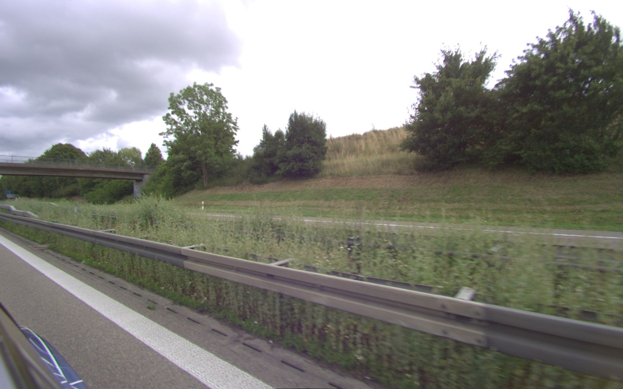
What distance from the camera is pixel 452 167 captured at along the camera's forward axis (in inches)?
833

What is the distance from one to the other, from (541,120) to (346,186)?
12798 millimetres

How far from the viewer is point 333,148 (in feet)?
117

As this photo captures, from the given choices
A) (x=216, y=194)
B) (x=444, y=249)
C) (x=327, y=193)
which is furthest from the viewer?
(x=216, y=194)

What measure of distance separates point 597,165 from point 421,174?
9.03 m

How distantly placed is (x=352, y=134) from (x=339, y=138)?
6.20 feet

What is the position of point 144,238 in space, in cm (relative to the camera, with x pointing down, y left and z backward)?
(139, 512, -1020)

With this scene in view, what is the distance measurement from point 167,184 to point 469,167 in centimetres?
4051

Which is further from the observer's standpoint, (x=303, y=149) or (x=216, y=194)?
(x=216, y=194)

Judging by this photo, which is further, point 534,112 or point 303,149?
point 303,149

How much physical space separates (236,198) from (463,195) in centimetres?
2154

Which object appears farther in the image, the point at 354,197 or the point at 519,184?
the point at 354,197

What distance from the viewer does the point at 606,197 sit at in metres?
14.3

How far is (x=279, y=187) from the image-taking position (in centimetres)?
3053

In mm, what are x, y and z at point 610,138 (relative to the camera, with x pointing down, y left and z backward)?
(-2555, -14423, -15389)

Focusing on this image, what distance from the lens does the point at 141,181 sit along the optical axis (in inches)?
2537

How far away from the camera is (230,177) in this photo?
37.5 meters

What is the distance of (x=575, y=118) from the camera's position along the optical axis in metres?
16.2

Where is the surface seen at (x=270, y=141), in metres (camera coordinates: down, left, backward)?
(-5.07, 3.68, -32.59)

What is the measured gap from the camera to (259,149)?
32.8 m

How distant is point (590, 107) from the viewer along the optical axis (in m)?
15.9

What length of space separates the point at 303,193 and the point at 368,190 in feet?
20.3

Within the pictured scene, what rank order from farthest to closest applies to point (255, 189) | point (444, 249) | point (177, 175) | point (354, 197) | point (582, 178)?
point (177, 175)
point (255, 189)
point (354, 197)
point (582, 178)
point (444, 249)
